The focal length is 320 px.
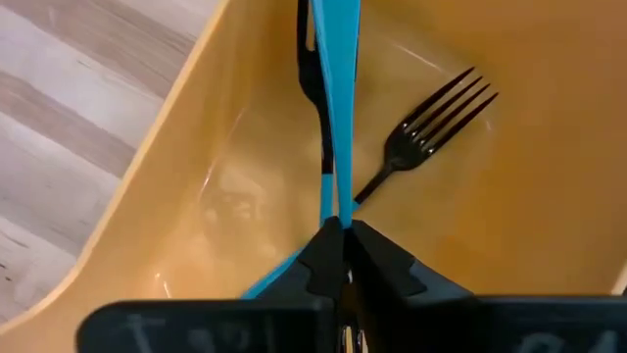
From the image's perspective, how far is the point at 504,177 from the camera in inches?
5.57

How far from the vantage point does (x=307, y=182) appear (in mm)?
158

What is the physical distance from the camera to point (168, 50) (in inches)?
6.19

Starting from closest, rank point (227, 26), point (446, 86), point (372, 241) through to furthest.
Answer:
1. point (372, 241)
2. point (227, 26)
3. point (446, 86)

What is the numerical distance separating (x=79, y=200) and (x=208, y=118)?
8.5 centimetres

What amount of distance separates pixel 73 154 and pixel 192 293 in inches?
3.56

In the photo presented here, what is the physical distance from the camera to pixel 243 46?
0.425ft

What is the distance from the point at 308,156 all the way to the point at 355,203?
33 mm

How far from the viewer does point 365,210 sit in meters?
0.158

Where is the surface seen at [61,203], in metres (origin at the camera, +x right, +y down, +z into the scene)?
(-0.128, 0.013, 0.157)

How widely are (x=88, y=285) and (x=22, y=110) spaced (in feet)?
0.344

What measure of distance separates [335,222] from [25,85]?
0.552ft

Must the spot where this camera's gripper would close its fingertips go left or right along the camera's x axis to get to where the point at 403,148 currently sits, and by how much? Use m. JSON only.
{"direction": "right", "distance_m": 0.031}

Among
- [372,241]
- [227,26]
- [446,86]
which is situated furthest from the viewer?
[446,86]

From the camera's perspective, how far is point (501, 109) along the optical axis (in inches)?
5.85

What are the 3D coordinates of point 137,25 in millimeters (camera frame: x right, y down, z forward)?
(-90, -75, 156)

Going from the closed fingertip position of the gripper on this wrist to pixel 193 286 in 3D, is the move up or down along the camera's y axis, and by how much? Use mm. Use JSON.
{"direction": "down", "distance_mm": 36}

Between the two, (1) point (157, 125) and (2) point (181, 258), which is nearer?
(1) point (157, 125)

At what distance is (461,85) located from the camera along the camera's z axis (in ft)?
0.511

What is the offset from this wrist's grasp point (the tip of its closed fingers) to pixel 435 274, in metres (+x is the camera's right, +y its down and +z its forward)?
(0.014, 0.002, -0.041)

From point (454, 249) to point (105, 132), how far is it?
180 mm

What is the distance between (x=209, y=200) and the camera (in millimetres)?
156

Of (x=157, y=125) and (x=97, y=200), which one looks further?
(x=97, y=200)

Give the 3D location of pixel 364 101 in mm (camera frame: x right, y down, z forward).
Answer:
(23, -38, 158)

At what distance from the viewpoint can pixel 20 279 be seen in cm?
15.6

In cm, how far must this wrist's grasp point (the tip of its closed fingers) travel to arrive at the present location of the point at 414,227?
6.3

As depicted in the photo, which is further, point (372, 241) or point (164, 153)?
point (164, 153)
